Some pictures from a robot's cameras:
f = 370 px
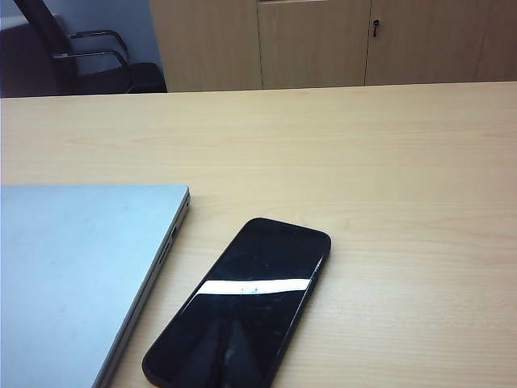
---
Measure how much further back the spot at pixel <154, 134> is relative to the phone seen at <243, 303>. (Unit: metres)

0.295

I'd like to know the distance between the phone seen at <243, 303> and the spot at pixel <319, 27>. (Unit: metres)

1.694

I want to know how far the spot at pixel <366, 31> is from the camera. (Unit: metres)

1.696

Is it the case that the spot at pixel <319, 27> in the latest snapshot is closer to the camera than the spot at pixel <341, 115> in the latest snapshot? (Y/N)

N

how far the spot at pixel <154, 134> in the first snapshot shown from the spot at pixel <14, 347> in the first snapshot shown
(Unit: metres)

0.373

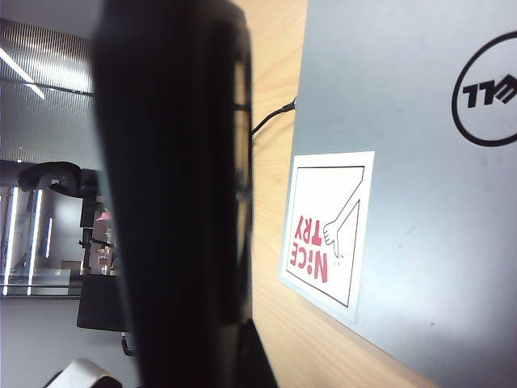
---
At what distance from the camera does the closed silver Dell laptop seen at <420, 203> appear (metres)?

0.159

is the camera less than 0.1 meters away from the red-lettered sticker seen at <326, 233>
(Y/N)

N

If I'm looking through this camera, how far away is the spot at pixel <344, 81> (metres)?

0.224

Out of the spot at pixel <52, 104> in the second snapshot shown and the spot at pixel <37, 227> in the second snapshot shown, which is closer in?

spot at pixel <52, 104> in the second snapshot shown

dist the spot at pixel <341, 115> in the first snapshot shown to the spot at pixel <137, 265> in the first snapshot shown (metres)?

0.397

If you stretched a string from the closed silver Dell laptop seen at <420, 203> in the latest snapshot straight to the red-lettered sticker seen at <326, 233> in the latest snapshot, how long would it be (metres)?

0.074

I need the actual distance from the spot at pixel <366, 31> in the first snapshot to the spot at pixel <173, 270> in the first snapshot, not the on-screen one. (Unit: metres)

1.695

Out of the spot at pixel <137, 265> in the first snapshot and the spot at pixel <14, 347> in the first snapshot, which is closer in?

spot at pixel <14, 347> in the first snapshot

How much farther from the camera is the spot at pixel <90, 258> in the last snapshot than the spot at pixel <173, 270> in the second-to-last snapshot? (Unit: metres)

4.136

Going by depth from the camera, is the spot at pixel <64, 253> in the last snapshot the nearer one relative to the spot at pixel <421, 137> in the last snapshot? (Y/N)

N

